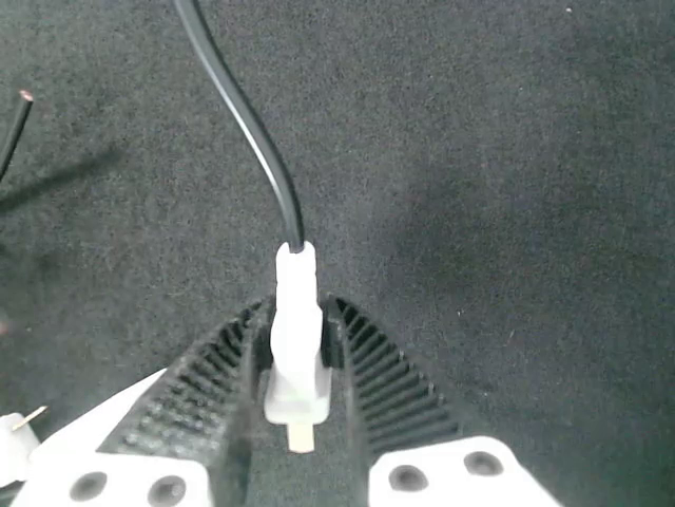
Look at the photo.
How far away does the surface at (601,280) sit from the point where this was shot? (in cm) Just the number.
17.1

Give me the range from the camera to the surface at (615,203). (in cm) Just the number.
17.1

Is the surface at (262,68) nearer than 8 centimetres to the camera or not? Reply YES or NO.
NO.

is the surface at (305,217) further away than 10 centimetres from cam
Reply YES or NO.
YES.

Is the surface at (359,60) nearer than 31 centimetres to the camera or not? Reply YES or NO.
YES.

Let me know the depth of the surface at (501,312). (in cm) Just the number.
17.2

What's the distance to the surface at (87,252) from the camera position? (in cm) Just the number.
18.0

